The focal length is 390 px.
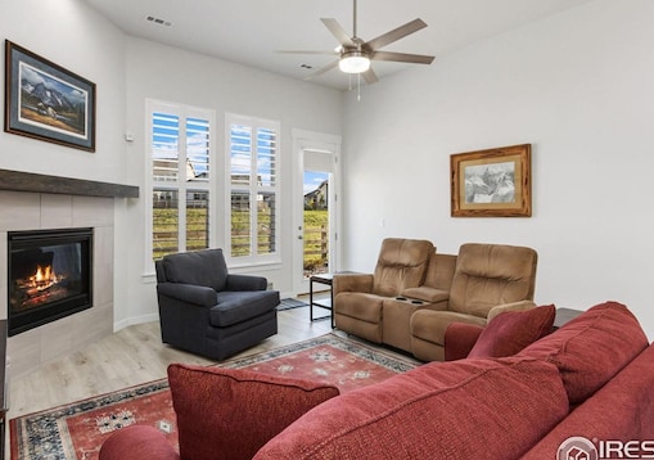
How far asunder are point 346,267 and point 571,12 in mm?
4298

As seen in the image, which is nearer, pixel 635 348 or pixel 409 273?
pixel 635 348

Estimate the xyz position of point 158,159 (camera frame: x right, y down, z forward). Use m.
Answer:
(-2.01, -0.83, 4.50)

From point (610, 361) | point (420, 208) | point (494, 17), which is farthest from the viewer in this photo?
point (420, 208)

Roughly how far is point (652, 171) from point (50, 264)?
5285 mm

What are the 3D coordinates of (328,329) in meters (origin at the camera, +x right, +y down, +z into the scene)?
(0.00, 1.09, 4.26)

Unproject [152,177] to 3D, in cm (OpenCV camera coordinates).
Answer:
(-206, -61, 444)

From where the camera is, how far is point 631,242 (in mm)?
3608

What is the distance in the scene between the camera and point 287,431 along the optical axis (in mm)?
607

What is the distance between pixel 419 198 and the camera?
211 inches

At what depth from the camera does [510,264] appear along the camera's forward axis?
335cm

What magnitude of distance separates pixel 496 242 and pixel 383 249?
4.28 feet

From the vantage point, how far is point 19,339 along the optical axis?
9.38ft

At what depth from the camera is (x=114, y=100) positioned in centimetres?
403

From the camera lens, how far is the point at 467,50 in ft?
15.7

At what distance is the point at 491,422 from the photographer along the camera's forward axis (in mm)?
709

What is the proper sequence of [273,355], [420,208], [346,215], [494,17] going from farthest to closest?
1. [346,215]
2. [420,208]
3. [494,17]
4. [273,355]

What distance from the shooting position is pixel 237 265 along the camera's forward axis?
17.0 ft

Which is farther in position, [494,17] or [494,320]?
[494,17]

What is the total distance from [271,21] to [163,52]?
1.44 metres

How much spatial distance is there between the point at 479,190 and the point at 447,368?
13.8 feet

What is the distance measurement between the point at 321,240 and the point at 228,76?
283 centimetres

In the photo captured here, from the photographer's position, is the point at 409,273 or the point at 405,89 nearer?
the point at 409,273
